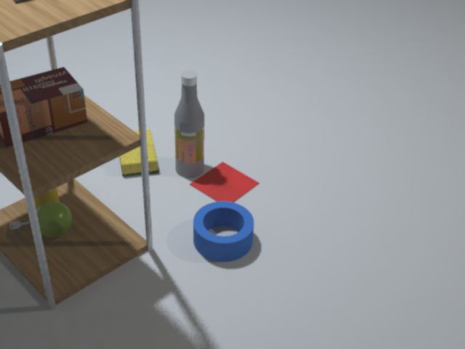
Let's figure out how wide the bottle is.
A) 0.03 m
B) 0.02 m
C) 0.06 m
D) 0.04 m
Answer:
C
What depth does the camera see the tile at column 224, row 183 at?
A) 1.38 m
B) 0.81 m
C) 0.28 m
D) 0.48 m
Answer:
A
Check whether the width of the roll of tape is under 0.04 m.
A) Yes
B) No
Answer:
B
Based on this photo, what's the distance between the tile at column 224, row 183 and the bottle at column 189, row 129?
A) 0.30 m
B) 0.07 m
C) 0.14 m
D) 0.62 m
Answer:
C
